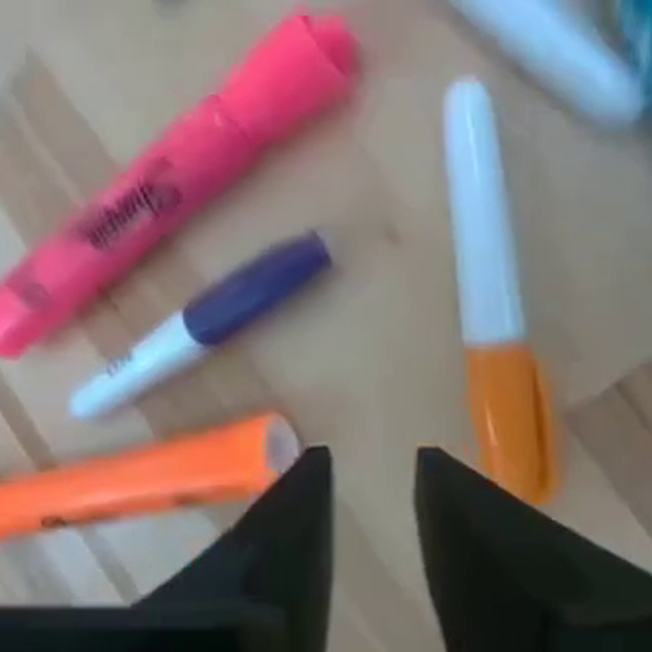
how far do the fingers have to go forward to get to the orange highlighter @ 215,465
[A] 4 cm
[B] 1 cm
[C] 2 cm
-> A
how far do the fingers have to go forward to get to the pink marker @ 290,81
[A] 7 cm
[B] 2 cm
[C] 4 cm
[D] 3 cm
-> C
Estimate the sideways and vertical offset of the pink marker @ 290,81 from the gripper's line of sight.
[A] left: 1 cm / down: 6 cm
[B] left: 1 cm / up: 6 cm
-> B
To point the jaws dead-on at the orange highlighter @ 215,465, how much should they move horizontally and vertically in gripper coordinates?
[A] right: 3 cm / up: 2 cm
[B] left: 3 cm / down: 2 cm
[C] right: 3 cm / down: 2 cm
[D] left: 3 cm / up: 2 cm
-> B
